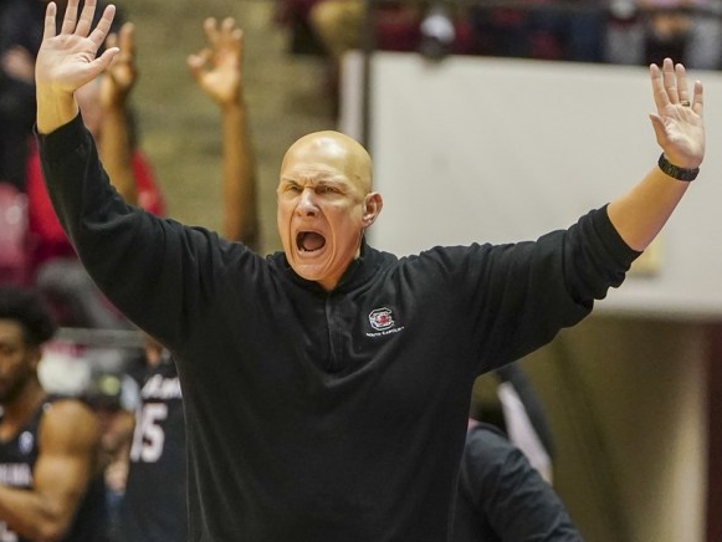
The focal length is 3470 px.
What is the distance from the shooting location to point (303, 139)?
7169 mm

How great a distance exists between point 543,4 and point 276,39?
16.9 feet

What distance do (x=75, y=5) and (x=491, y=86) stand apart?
353 inches

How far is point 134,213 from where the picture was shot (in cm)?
686

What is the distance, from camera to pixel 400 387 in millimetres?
6914

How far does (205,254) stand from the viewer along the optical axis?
23.2ft

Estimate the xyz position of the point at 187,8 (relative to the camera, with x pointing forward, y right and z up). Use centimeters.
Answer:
(2169, -109, 164)

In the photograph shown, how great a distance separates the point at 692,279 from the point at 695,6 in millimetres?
1299

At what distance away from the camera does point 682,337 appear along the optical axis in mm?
18524

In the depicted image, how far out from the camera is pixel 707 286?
52.6 feet

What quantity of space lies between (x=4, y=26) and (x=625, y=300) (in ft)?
13.0

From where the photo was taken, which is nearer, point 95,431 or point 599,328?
point 95,431

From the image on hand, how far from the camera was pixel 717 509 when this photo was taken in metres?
18.1

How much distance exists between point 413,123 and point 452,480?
28.8 feet

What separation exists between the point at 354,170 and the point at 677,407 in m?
12.0

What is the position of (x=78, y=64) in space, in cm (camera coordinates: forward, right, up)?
(666, -54, 40)

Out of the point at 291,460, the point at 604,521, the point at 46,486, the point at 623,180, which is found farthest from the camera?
the point at 604,521

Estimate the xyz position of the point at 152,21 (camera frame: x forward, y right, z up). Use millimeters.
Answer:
(21475, -1290, 1540)

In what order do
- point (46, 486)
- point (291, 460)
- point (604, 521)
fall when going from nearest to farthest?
1. point (291, 460)
2. point (46, 486)
3. point (604, 521)

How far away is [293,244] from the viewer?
700 cm

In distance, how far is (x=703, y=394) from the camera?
18414mm

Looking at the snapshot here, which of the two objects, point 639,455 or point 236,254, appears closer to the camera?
point 236,254

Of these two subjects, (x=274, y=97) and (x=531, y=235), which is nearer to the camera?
(x=531, y=235)
